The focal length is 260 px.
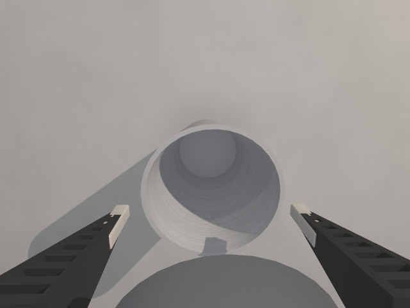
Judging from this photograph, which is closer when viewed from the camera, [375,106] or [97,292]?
[375,106]

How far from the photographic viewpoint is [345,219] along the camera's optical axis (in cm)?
29.0

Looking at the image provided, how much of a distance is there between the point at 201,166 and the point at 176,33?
128 millimetres

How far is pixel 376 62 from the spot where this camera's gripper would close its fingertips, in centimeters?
22.2

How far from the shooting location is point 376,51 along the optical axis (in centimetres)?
24.1

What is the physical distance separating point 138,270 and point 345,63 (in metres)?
0.313

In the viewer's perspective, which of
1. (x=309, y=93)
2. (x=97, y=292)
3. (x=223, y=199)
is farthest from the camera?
(x=97, y=292)

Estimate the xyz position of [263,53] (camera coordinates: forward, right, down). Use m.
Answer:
(0.239, 0.055, -0.093)

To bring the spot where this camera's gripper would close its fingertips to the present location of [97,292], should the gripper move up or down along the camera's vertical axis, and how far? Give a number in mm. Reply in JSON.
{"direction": "down", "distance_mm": 137}

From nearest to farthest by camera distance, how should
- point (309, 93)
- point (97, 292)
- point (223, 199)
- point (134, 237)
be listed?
point (223, 199), point (309, 93), point (134, 237), point (97, 292)

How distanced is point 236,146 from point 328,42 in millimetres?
127

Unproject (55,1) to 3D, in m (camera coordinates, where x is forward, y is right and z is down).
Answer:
(0.224, -0.130, -0.133)

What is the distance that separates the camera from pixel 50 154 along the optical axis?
0.859 feet

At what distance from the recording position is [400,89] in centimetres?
25.1

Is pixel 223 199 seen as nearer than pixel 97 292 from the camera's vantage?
Yes

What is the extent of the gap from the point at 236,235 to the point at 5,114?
246 mm

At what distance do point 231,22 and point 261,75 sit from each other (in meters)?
0.055

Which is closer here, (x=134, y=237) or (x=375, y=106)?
(x=375, y=106)

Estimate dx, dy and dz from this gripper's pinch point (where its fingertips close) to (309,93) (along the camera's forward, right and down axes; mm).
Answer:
(108, 98, -90)

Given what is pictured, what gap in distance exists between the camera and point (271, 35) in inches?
9.25

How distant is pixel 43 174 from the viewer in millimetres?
268

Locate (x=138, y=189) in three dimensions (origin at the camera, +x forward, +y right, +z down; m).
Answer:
(0.274, -0.071, 0.037)

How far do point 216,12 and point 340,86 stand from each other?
5.37 inches

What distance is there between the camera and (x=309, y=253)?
0.990 ft

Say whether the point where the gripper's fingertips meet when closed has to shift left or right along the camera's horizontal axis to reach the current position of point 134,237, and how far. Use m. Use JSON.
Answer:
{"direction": "left", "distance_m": 0.083}

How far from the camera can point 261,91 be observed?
249 mm

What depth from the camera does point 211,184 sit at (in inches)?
10.05
